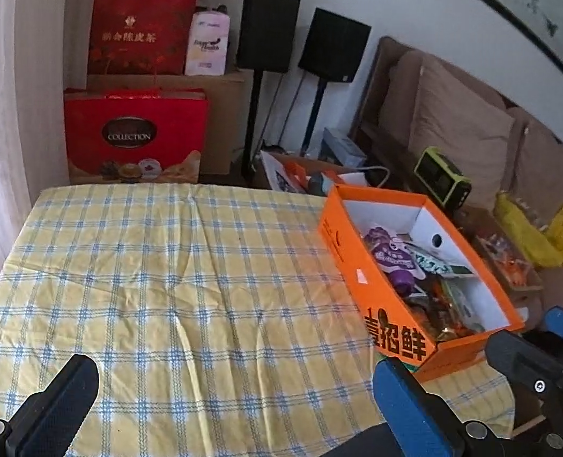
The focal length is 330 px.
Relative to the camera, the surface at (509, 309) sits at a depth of 12.8in.
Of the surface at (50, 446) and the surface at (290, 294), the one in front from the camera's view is the surface at (50, 446).
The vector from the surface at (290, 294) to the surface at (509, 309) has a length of 10.8in.
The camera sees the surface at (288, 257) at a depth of 15.7in.
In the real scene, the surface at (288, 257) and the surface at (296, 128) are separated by 36.2in, point to point.
